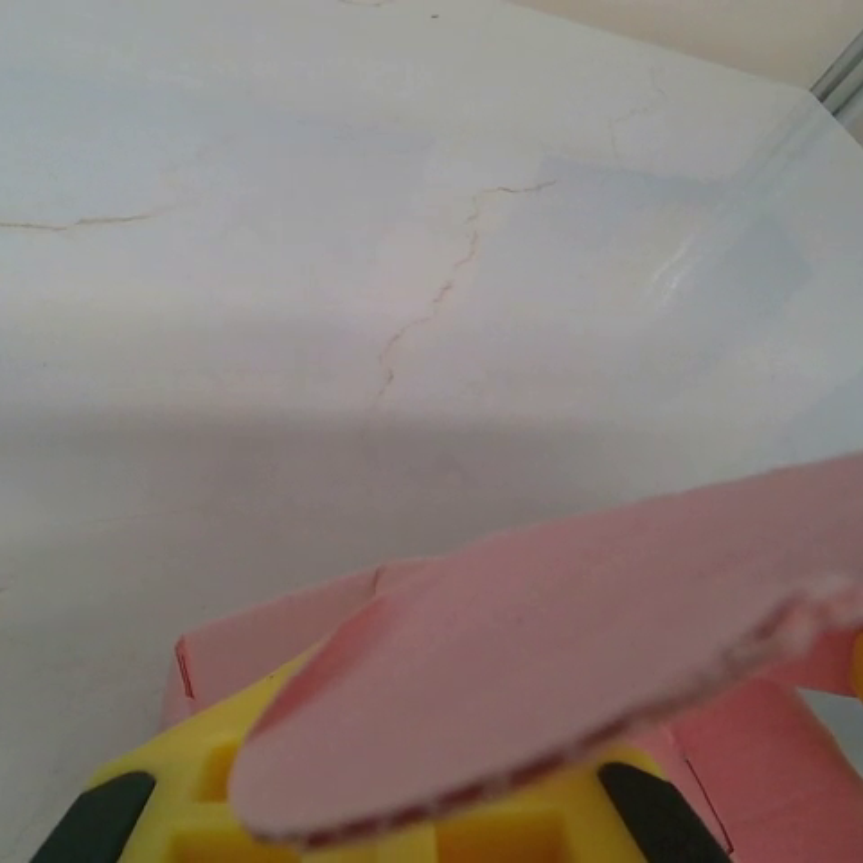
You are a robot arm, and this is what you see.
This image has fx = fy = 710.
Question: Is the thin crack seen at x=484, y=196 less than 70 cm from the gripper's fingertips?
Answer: Yes.

